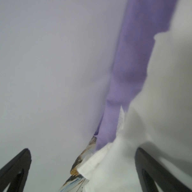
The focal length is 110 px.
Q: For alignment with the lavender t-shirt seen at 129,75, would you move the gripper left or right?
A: Right
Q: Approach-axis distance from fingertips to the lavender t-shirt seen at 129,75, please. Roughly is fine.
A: 6 centimetres
